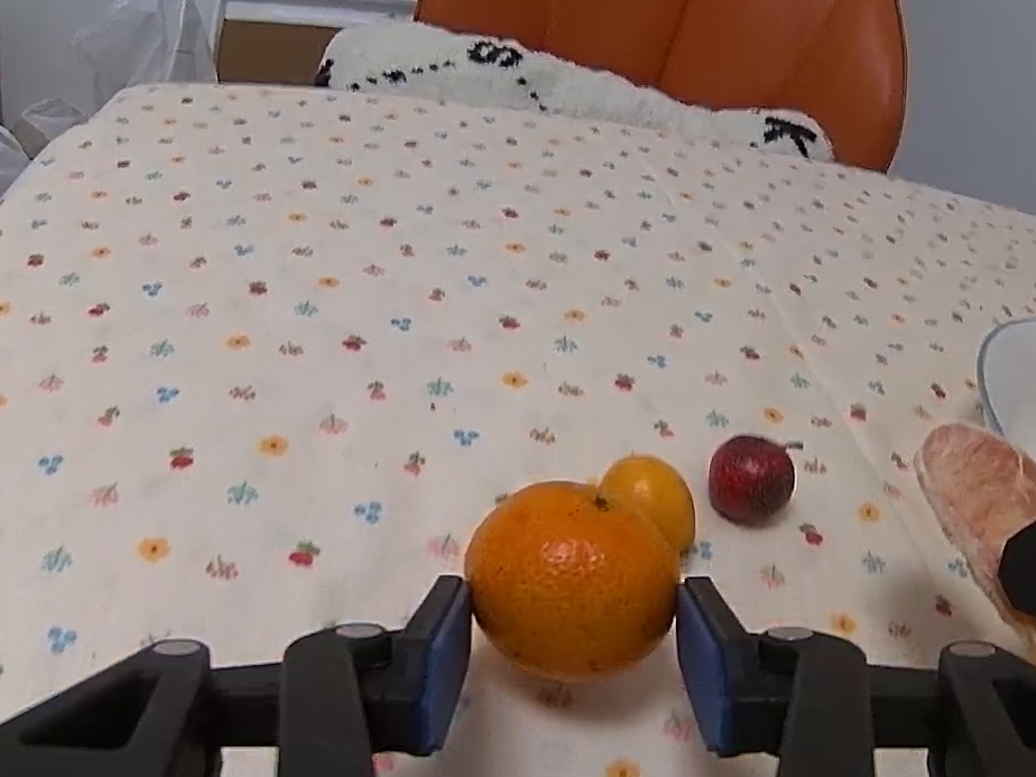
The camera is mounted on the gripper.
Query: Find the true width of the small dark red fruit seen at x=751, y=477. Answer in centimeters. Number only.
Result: 2.5
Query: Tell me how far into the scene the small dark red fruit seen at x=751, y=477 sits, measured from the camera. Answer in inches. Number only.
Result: 9.0
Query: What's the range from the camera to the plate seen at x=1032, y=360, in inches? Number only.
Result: 11.9
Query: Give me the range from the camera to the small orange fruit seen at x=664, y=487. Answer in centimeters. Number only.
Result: 21.2
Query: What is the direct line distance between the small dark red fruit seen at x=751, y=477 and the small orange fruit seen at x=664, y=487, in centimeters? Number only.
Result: 3.1
